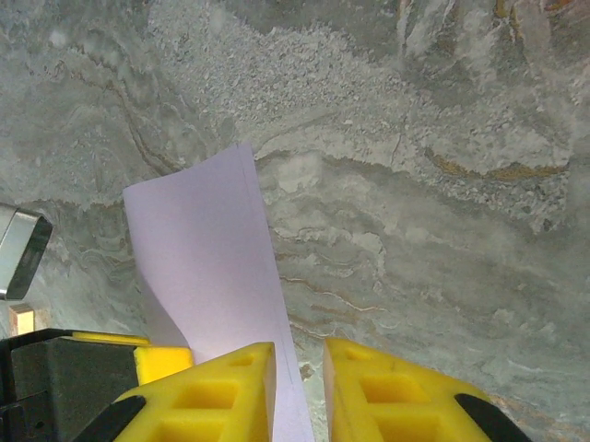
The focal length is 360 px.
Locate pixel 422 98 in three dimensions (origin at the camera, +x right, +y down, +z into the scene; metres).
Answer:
(0.043, -0.042, 0.123)

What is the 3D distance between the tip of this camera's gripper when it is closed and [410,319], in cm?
5.5

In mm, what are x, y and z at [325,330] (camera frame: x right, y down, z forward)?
(13, 46, 153)

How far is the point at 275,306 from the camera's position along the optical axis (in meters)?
0.17

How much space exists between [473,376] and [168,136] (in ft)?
0.63

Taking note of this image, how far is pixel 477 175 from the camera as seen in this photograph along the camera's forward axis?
0.373 feet

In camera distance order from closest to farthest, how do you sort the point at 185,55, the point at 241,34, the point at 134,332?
the point at 241,34, the point at 185,55, the point at 134,332

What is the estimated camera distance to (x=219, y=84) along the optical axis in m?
0.18

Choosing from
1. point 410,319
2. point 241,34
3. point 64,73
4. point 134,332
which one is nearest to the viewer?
point 410,319

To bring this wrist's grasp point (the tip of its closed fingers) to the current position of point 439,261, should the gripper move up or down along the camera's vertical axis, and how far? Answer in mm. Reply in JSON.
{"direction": "up", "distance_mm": 22}

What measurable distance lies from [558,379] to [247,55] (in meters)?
0.17

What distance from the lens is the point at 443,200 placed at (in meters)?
0.12

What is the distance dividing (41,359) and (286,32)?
0.17 meters

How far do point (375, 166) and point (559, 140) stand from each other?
0.184 ft

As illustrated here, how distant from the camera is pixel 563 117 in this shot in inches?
3.92

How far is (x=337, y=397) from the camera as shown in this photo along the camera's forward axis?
0.07m

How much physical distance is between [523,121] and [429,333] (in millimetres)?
76

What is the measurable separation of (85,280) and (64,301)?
54 mm

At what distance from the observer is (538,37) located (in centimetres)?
10.2

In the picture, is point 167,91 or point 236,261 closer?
point 236,261

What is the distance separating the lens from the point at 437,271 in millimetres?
124

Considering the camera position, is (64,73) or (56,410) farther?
(64,73)

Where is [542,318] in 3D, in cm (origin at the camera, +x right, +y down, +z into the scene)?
(7.3, 2.9, 10.6)

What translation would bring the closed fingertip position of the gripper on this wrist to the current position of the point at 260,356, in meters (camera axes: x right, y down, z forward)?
(-0.009, -0.005, -0.014)

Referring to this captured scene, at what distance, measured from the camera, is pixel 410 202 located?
12.8 centimetres

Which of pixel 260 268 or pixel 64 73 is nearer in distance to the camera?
pixel 260 268

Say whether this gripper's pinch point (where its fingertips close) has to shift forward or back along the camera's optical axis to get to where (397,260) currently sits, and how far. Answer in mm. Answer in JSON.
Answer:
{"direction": "forward", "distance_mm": 39}
